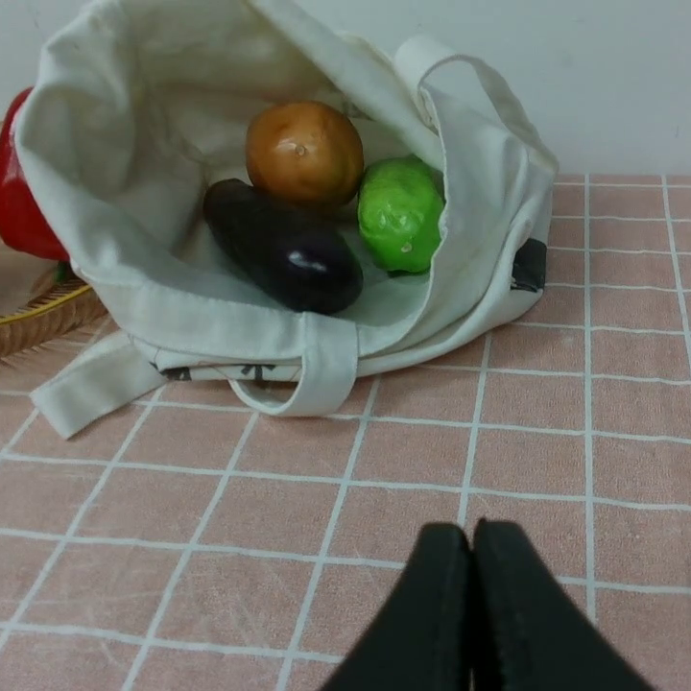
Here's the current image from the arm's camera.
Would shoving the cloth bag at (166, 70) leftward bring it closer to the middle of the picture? No.
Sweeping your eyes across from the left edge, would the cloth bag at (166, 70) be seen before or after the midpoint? Before.
